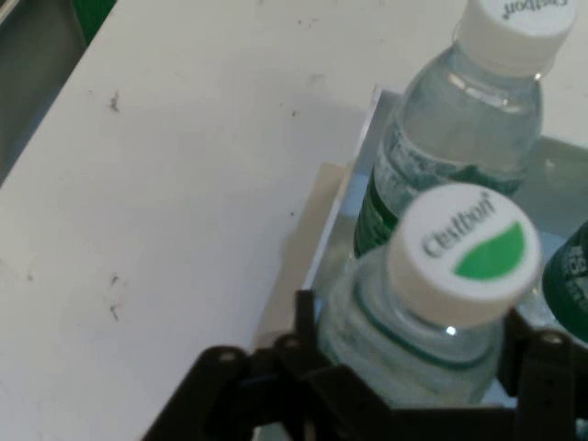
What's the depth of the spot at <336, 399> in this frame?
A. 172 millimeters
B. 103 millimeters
B. 103 millimeters

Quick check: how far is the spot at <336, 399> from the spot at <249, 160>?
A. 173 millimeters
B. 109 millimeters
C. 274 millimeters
C. 274 millimeters

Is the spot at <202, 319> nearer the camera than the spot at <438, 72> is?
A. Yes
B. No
B. No

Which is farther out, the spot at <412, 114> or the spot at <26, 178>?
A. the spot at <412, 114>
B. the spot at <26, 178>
B. the spot at <26, 178>

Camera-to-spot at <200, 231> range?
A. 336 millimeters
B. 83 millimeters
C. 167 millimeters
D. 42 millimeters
A. 336 millimeters

